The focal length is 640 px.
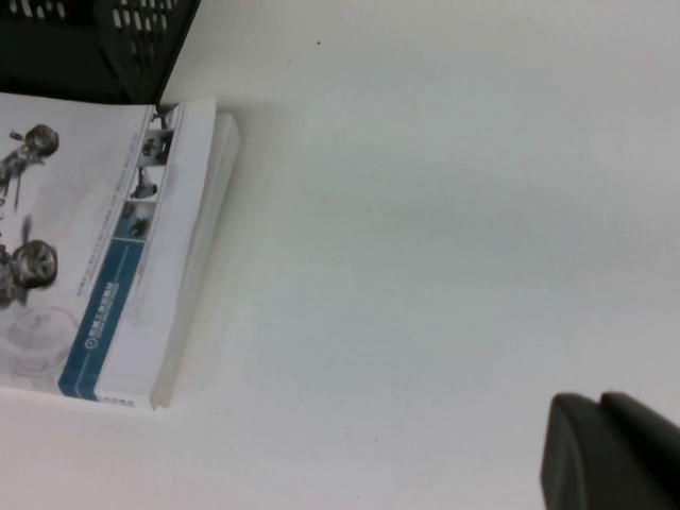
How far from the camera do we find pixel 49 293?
14.80 inches

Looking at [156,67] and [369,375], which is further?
[156,67]

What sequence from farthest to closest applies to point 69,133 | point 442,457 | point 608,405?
point 69,133, point 442,457, point 608,405

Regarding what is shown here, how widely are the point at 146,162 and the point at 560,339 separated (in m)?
0.274

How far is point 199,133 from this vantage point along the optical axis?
1.328 ft

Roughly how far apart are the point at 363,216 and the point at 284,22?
18.1 cm

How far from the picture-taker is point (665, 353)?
372 mm

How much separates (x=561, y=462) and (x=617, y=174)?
0.360 m

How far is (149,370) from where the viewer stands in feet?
1.158

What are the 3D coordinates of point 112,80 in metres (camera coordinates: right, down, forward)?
(-0.145, -0.121, 0.416)

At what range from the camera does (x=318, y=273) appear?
40.5 cm

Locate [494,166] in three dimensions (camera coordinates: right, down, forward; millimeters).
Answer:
(104, -68, 431)

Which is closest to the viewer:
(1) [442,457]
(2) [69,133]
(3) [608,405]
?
(3) [608,405]

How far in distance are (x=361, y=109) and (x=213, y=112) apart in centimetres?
10.8

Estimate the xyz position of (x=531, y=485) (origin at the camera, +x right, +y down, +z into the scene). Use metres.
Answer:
(0.103, 0.115, 0.346)

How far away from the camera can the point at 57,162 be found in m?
0.413

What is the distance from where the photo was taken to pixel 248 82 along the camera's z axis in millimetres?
473

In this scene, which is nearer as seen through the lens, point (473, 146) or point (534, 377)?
point (534, 377)

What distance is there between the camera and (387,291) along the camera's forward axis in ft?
1.303

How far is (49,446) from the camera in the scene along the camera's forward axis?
14.50 inches

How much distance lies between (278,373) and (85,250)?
0.137m

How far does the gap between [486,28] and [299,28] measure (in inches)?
5.50

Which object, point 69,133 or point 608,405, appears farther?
point 69,133
